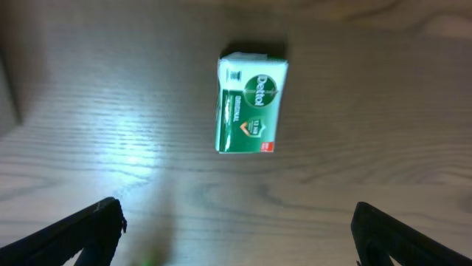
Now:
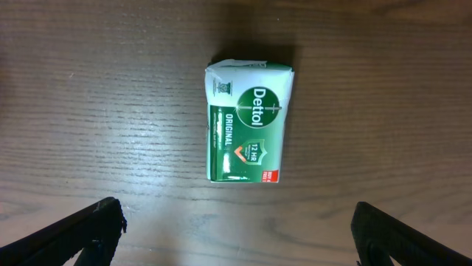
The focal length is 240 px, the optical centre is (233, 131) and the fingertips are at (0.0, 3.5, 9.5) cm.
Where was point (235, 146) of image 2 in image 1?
[241, 122]
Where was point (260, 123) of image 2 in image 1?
[262, 103]
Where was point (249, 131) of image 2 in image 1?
[253, 110]
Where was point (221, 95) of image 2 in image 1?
[232, 81]
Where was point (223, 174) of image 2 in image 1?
[230, 146]
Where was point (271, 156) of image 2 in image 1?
[268, 130]
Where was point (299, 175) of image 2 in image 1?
[287, 147]
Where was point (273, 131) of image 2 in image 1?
[270, 110]
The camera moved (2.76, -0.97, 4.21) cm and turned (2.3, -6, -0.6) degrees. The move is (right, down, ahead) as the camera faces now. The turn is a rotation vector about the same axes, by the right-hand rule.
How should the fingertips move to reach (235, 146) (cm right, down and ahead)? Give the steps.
Match in image 1: (241, 122)
Lens distortion: small
With the camera's turn undone = (241, 122) rotated by (-2.3, 6, 0.6) degrees = (266, 132)
Disparity in x = 266 − 235 = 31 px
Pixels from centre = 266 − 233 = 33 px
Depth = (focal length × move right − pixels from centre × move ahead) ÷ disparity = (240 × 2.76 − 33 × 4.21) ÷ 31 = (662.4 − 138.93) ÷ 31 = 523.47 ÷ 31 = 16.9 cm
Right of the camera = (x − centre x) × depth ÷ focal length = (235 − 233) × 16.9 ÷ 240 = 0.1 cm
Down from the camera = (y − centre y) × depth ÷ focal length = (146 − 131) × 16.9 ÷ 240 = 1.1 cm
From the fingertips = (right, down, depth) − fingertips = (0.1, 1.1, 16.9) − (0.0, 3.5, 9.5) = (0.1, -2.4, 7.4) cm
Would closing now pinch that exact spot? no
